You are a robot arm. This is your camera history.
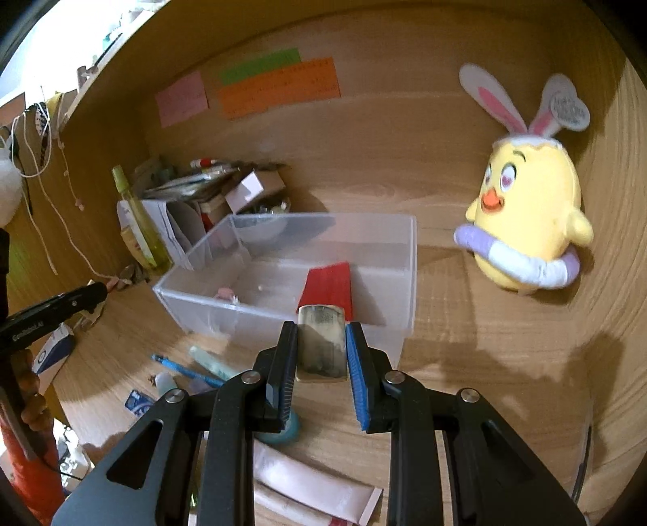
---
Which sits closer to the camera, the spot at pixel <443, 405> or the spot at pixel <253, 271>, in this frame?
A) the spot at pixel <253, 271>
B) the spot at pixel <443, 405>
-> B)
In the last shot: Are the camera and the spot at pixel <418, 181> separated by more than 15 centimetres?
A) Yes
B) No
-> A)
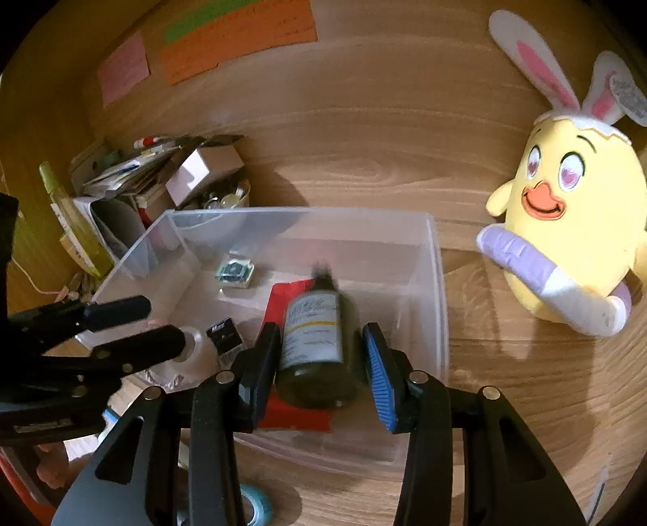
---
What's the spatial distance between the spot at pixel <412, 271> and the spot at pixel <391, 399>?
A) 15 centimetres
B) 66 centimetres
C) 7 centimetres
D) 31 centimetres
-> A)
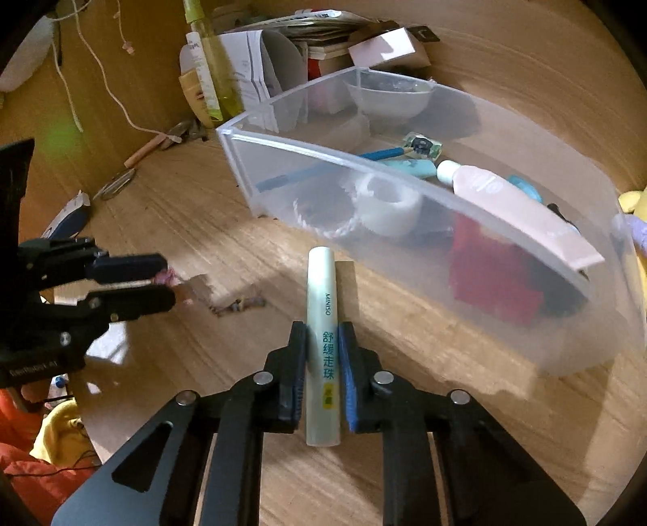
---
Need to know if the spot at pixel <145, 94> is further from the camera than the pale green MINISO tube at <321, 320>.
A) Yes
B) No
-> A)
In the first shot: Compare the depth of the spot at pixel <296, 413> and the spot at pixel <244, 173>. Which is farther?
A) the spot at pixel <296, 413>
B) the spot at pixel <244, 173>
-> B)
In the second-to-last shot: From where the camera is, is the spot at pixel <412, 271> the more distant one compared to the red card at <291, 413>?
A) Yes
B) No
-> A)
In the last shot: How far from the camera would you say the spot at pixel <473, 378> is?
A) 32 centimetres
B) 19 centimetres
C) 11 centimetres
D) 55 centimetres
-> C)
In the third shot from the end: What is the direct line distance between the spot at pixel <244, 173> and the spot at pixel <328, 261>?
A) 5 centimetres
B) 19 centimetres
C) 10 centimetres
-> B)
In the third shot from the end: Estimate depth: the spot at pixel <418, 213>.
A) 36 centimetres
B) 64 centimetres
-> A)
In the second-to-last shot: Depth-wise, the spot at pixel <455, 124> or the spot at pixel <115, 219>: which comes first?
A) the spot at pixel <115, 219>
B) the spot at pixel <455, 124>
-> B)
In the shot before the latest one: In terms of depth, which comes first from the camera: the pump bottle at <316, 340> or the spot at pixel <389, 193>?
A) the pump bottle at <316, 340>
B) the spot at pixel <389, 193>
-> A)
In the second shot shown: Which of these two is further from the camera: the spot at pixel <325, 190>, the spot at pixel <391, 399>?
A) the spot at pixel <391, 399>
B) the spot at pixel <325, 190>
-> B)
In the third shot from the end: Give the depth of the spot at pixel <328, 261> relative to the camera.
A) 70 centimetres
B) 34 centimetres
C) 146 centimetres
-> B)
